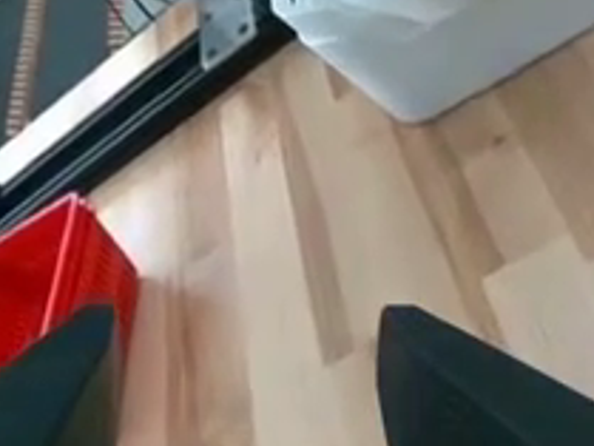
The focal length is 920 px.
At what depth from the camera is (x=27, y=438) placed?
6.9 centimetres

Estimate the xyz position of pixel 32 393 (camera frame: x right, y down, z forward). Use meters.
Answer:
(-0.023, 0.015, 0.077)

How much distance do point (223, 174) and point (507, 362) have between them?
54.4 centimetres

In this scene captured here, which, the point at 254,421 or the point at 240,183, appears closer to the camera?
the point at 254,421

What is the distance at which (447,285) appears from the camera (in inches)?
17.81

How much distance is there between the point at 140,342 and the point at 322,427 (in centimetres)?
17.1

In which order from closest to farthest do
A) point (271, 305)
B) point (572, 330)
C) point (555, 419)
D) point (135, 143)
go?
point (555, 419) → point (572, 330) → point (271, 305) → point (135, 143)

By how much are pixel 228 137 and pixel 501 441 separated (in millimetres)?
581

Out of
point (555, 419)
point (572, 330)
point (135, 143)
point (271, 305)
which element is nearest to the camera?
point (555, 419)

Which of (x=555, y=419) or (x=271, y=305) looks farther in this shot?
(x=271, y=305)

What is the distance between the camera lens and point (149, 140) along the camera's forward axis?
716mm

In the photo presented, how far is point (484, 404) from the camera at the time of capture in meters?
0.08

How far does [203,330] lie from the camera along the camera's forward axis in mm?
547

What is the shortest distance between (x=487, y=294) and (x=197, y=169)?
0.28 meters

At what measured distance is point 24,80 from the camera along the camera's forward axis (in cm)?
336.0

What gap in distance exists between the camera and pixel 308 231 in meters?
0.54

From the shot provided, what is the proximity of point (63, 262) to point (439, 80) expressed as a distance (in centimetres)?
24.6

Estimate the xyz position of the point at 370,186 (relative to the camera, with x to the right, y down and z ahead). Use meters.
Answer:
(0.039, -0.021, 0.525)

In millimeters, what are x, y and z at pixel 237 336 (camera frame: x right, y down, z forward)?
(-36, 64, 527)

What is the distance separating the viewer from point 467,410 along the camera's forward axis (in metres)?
0.08

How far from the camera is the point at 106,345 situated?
9.1 centimetres

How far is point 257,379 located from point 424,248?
0.11 metres

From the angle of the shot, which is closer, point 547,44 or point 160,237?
point 547,44
